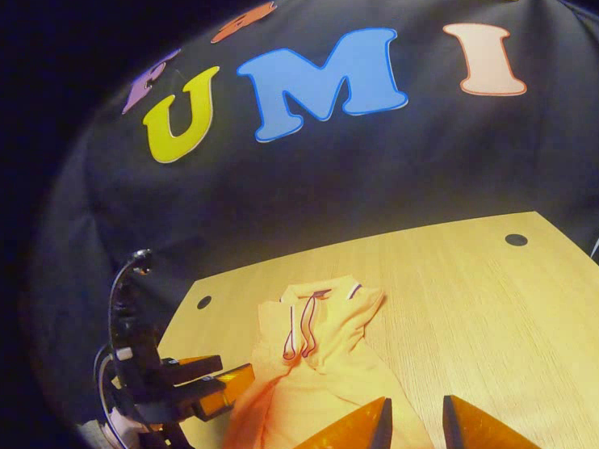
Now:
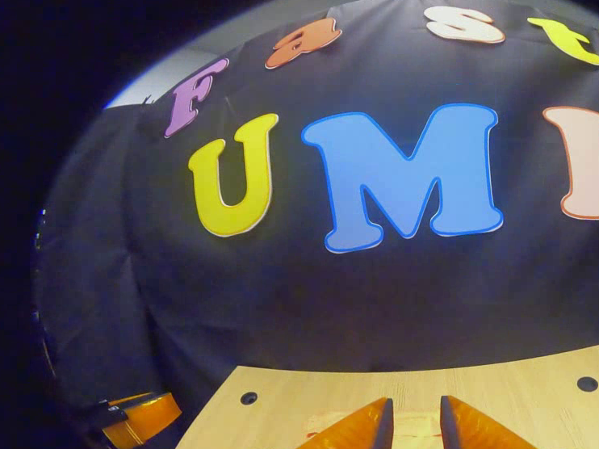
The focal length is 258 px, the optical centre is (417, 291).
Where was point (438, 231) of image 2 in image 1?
[350, 112]
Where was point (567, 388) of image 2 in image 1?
[493, 242]
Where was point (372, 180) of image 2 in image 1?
[291, 86]
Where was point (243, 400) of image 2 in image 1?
[199, 305]
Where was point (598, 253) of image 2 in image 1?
[506, 123]
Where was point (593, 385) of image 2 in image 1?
[523, 240]
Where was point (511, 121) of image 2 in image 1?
[411, 36]
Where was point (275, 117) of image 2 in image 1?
[216, 68]
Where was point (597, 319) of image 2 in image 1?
[522, 185]
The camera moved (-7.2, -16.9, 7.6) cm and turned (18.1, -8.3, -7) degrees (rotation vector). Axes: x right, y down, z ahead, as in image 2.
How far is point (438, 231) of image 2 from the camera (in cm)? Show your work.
Same point in image 1: (350, 112)
Lens distortion: too large to triangulate
Depth ≈ 49.1 cm
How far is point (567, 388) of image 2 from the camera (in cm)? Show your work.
Same point in image 1: (493, 242)
Lens distortion: too large to triangulate
Depth ≈ 47.4 cm
